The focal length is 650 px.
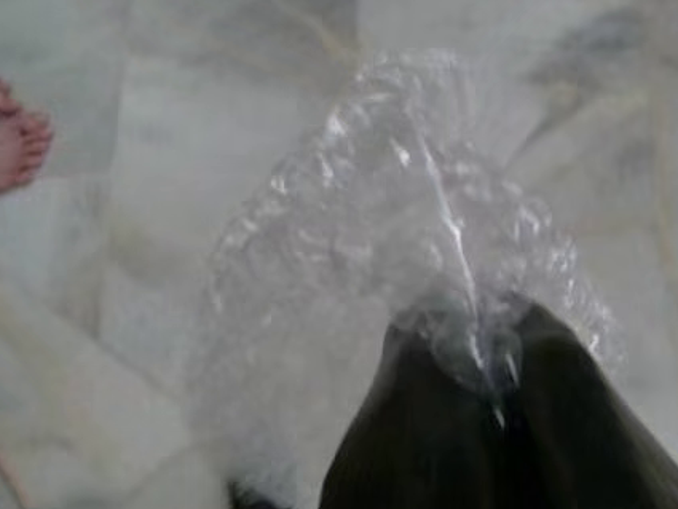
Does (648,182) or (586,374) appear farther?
(648,182)

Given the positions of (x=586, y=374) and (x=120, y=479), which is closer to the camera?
(x=586, y=374)

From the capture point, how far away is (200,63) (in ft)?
2.829

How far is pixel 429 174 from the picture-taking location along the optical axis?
4.02 inches

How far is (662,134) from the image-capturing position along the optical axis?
0.672 metres

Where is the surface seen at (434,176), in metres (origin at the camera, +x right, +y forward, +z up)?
(0.015, 0.102, 0.012)

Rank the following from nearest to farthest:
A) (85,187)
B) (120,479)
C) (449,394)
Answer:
(449,394)
(120,479)
(85,187)

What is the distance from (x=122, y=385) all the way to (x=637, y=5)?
74.6cm

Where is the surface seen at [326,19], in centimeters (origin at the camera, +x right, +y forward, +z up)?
(-1.6, 83.6, 30.1)

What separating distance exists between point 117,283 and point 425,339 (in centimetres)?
79.2

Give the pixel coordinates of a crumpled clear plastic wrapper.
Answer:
[398, 238]

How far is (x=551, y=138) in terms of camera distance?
2.295 ft

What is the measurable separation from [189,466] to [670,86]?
0.676 m

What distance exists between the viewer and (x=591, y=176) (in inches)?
26.70

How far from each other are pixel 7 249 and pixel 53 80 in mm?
242

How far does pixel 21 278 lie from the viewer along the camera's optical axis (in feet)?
2.836

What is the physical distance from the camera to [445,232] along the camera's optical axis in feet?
0.311

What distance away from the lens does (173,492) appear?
0.719m
